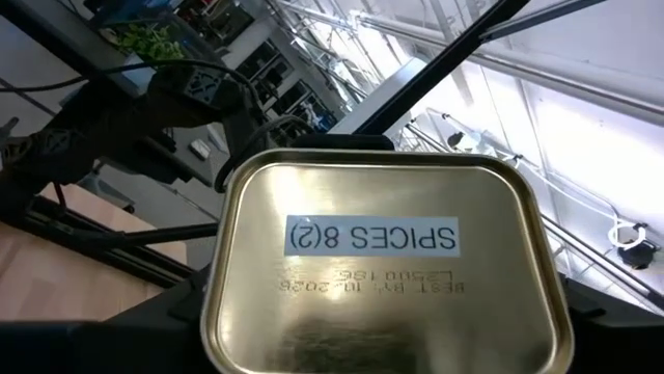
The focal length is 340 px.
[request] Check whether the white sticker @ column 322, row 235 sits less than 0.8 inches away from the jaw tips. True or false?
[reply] false
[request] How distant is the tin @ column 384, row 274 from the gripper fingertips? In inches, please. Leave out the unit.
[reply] 1.8
